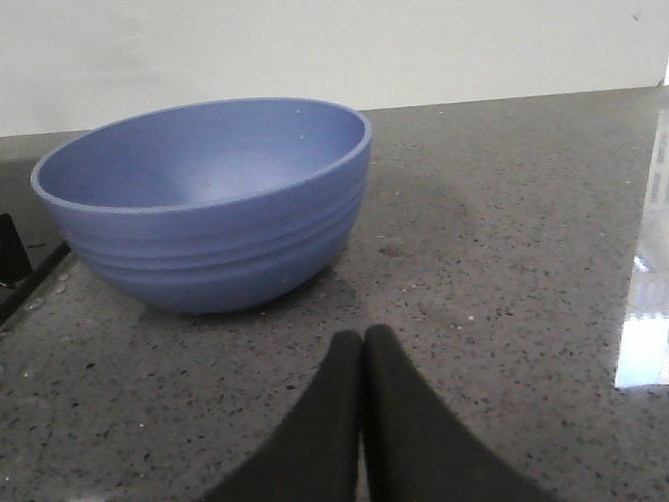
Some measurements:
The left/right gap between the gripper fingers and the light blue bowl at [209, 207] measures 0.053 m left.
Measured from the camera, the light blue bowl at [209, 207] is 0.189 m away.
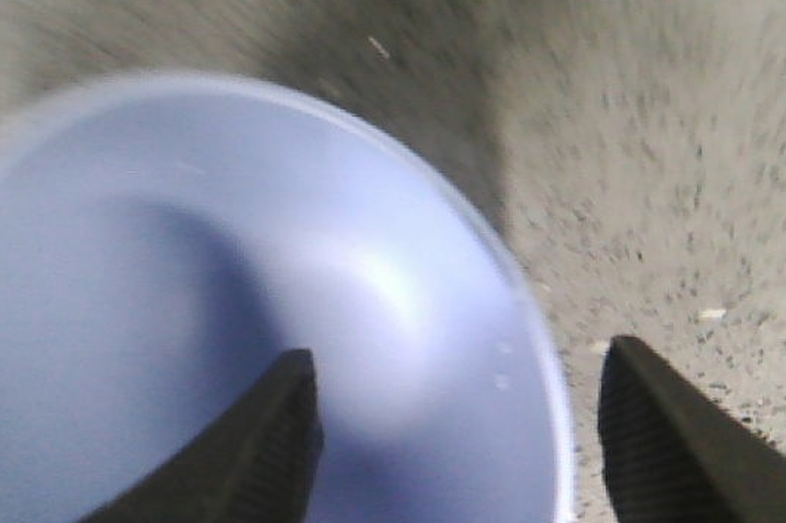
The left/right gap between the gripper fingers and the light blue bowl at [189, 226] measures 0.076 m left.
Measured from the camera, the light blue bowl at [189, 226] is 0.202 m away.
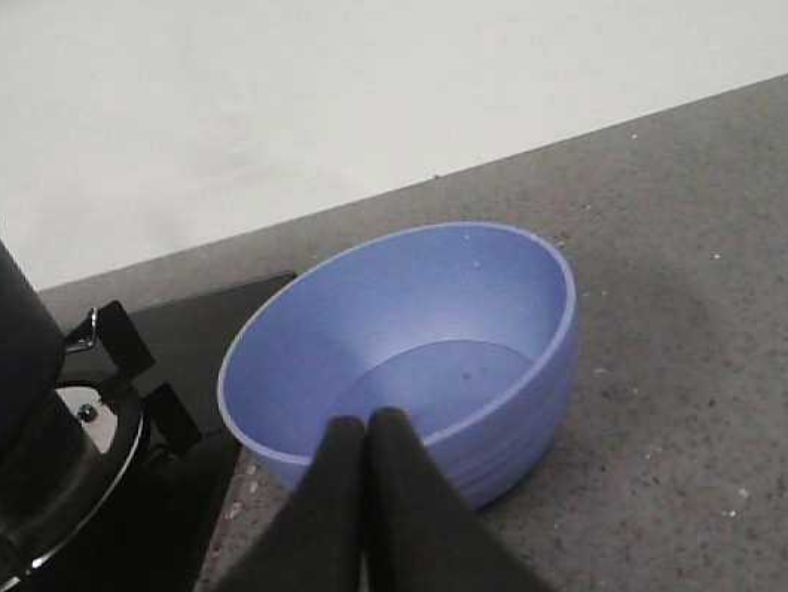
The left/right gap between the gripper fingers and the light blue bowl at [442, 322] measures 0.038 m right.
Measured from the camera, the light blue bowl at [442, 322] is 0.357 m away.
